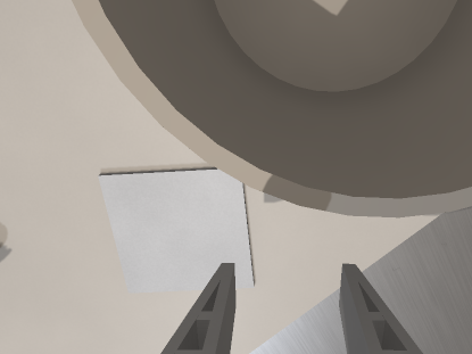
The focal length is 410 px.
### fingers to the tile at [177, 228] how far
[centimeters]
6.3

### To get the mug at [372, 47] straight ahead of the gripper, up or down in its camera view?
up

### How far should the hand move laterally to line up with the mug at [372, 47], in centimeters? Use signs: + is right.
2.7

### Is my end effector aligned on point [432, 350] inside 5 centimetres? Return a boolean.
False

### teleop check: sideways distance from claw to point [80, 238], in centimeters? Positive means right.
-8.1

